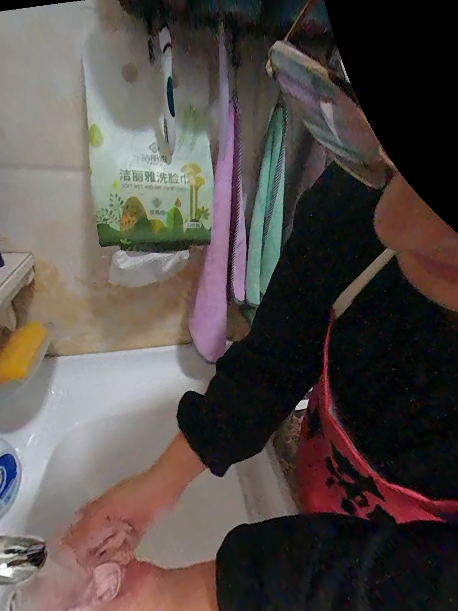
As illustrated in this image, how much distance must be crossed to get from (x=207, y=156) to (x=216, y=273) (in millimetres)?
175

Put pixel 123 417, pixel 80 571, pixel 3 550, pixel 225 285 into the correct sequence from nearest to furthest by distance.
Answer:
pixel 3 550
pixel 80 571
pixel 225 285
pixel 123 417

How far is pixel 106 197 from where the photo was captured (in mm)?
353

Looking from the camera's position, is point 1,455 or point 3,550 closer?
point 3,550

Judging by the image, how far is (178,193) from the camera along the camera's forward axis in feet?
1.22

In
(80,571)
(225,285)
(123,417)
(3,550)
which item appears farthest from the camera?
(123,417)

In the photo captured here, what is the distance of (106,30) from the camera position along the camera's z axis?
291 mm

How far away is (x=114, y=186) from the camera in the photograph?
0.35 metres

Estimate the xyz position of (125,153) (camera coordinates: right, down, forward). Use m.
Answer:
(-0.127, -0.187, 0.346)

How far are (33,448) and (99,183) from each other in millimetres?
429

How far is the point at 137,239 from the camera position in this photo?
0.39 m

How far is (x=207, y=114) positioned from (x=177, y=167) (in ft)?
0.25

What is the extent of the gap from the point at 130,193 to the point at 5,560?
0.41 meters

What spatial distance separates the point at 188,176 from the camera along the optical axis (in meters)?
0.37

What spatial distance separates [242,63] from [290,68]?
65 millimetres

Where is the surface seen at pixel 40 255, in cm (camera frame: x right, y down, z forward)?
(-29.6, -7.8, 44.0)

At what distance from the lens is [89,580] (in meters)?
0.33

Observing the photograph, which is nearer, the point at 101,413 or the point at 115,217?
the point at 115,217

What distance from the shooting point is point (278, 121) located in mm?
410

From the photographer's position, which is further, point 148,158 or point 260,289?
point 260,289

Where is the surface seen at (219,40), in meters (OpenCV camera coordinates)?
(-0.011, -0.303, 0.321)

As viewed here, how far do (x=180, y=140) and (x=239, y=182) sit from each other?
11.2cm

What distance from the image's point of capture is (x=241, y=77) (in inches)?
14.24
